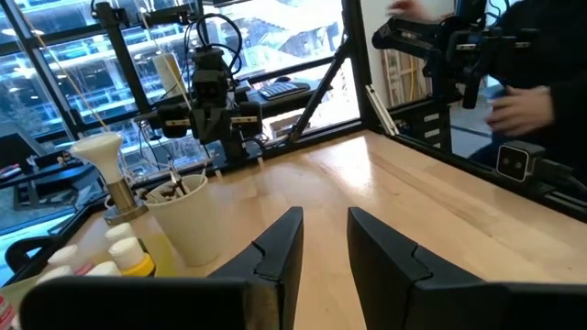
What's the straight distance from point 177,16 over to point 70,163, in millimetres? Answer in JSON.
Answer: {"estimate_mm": 1187}
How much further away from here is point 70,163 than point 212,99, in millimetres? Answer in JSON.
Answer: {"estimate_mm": 1228}
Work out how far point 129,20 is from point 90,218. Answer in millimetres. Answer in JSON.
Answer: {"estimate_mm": 821}
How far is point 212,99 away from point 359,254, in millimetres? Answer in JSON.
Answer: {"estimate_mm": 524}
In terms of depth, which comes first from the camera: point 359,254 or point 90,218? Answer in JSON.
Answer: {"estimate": "point 359,254"}
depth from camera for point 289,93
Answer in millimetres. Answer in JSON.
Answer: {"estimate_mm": 1237}
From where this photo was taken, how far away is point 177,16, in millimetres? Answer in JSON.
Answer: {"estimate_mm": 1265}
